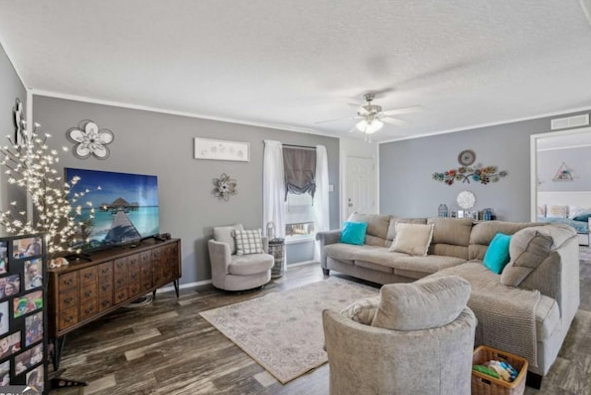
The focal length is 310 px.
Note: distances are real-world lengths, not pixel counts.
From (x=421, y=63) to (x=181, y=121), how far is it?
323 centimetres

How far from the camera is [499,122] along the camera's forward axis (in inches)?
201

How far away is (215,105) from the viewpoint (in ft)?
13.4

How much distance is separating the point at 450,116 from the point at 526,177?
1568 mm

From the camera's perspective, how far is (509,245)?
3.02 m

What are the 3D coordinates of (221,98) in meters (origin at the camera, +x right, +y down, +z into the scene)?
(-0.92, -1.21, 3.76)

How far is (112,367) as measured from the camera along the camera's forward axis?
2417 mm

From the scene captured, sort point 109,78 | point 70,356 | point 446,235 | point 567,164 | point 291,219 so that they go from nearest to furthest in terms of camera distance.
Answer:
1. point 70,356
2. point 109,78
3. point 446,235
4. point 291,219
5. point 567,164

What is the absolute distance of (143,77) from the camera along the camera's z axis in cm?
304

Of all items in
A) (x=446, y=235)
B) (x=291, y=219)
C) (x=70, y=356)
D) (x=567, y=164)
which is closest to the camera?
(x=70, y=356)

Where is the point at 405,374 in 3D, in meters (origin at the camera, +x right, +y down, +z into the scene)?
(0.53, 0.85, 1.48)

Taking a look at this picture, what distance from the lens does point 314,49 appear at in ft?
8.08

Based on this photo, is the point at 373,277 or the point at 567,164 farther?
the point at 567,164

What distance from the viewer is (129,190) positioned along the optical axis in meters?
3.59

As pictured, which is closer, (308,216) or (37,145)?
(37,145)

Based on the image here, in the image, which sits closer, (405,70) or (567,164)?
(405,70)

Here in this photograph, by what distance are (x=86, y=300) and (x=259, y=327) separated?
157cm

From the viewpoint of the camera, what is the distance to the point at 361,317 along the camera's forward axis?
1.72 meters

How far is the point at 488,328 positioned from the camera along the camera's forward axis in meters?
2.21

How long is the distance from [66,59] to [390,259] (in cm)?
405

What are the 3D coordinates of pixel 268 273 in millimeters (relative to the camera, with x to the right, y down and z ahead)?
(-381, 1074, 4375)

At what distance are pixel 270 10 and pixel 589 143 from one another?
9.26m

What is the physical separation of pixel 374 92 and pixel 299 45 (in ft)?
4.67
